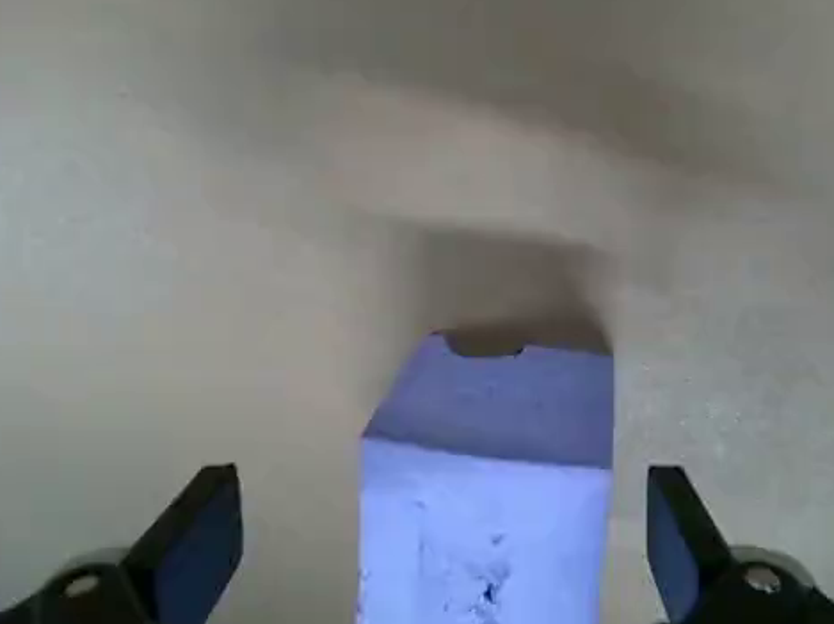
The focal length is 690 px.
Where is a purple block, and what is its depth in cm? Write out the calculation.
Position in the image: (488, 528)
Endpoints: (359, 488), (608, 494)
Apparent size = √((608 - 359)² + (494 - 488)²) = 249 px
Physical size ≈ 5.3 cm
Distance = focal length · physical size / apparent size = 690 · 5.3 / 249 = 14.7 cm
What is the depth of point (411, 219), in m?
0.202
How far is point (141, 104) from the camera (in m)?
0.206
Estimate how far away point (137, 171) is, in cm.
21.2
